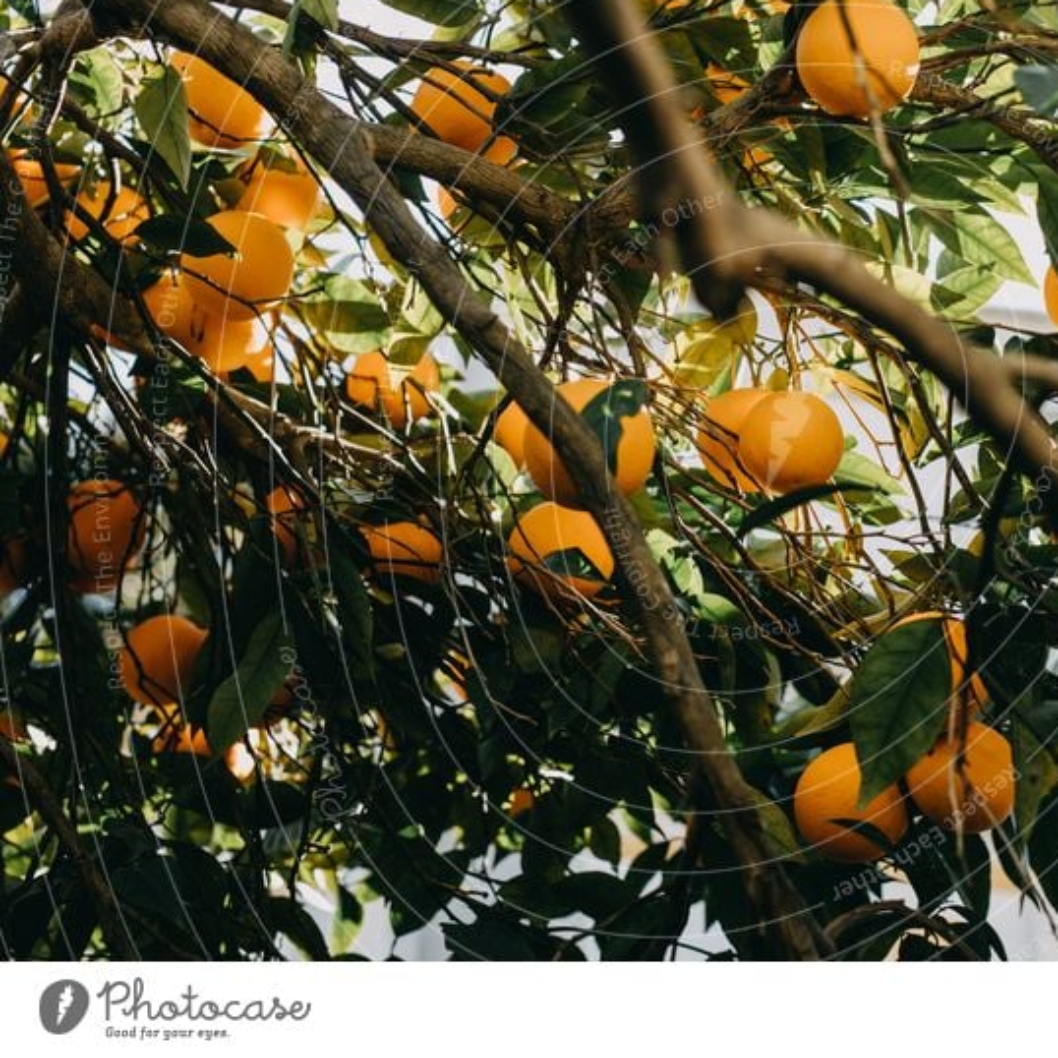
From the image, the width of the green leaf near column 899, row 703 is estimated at 0.06 metres.
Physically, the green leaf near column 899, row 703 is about 0.11 metres in length.
